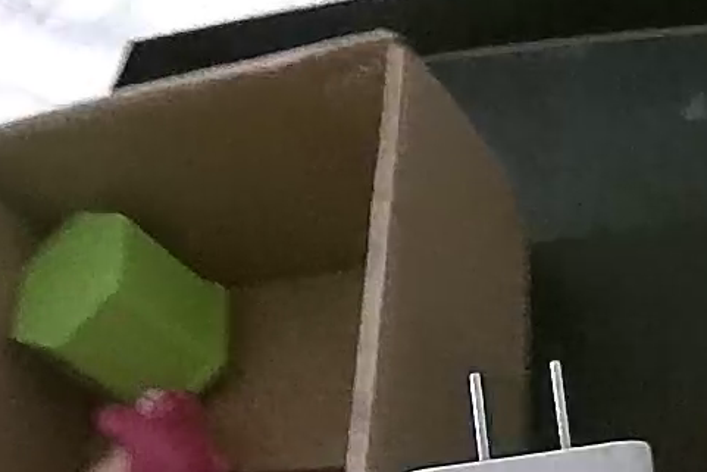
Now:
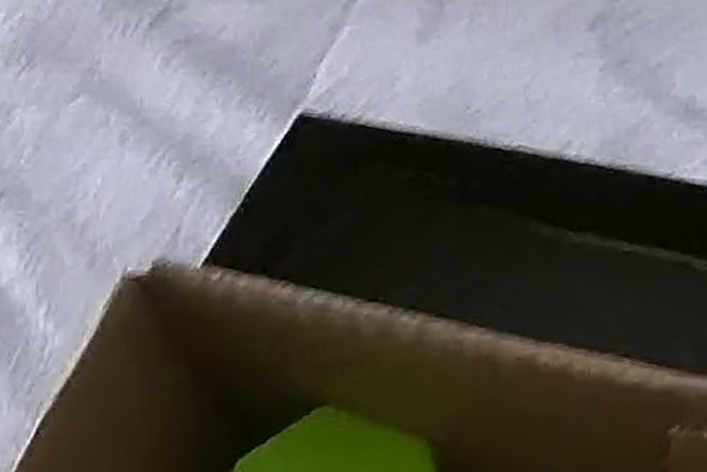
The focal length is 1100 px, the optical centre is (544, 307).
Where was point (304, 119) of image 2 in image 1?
[137, 45]
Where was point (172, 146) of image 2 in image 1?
hidden
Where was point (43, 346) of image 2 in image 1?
out of view
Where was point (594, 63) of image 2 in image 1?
out of view
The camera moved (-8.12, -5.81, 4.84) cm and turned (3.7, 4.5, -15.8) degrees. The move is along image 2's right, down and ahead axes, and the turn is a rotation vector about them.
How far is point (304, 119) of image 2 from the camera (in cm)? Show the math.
In image 1: (137, 45)
Lens distortion: too large to triangulate
Estimated depth ≈ 33.7 cm
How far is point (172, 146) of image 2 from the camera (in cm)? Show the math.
In image 1: hidden, so can't triangulate
Estimated depth ≈ 39.2 cm
